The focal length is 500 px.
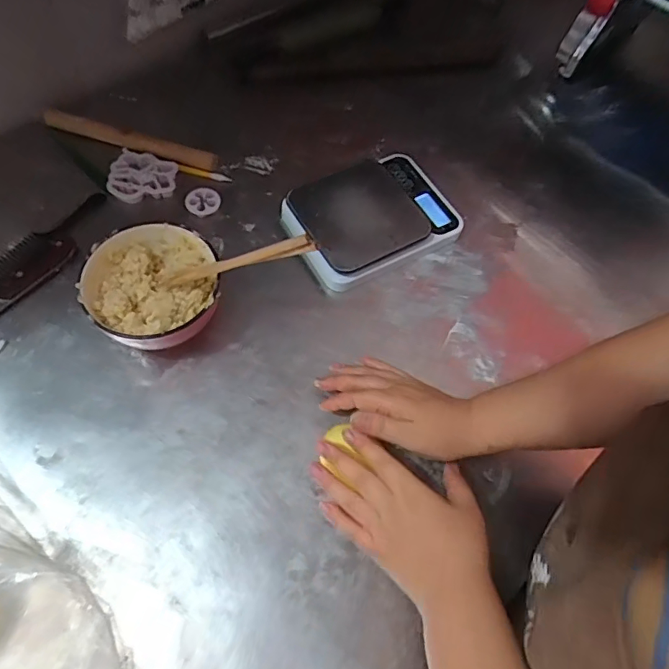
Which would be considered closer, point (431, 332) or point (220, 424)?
point (220, 424)

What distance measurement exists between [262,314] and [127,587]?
0.293 meters

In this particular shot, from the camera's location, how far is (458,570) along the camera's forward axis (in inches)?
14.41

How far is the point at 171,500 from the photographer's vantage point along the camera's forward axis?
468mm

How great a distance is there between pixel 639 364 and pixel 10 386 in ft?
1.881

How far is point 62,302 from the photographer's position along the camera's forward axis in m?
0.545

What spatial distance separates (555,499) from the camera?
0.498 m

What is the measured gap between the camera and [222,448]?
49.5 centimetres

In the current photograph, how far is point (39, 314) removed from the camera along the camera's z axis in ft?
1.763

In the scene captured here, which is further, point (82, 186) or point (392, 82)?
point (392, 82)

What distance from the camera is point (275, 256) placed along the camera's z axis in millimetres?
419

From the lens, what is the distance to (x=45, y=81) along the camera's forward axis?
63.0 cm

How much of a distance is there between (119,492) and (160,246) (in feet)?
0.835

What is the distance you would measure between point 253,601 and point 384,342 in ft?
0.943

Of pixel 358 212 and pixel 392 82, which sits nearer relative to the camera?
pixel 358 212

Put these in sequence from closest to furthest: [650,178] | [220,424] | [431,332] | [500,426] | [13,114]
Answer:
[500,426], [220,424], [431,332], [13,114], [650,178]

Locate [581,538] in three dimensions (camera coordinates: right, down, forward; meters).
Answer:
(0.126, 0.104, 0.268)

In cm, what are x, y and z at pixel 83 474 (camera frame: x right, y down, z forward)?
(-24.3, 13.5, 47.0)

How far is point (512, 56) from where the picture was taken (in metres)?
1.078

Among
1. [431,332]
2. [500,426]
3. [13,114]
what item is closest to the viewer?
[500,426]

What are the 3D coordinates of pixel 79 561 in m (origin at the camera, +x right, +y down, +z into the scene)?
(-0.227, 0.202, 0.437)

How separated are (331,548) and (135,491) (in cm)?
19.2

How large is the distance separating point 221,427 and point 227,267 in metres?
0.166
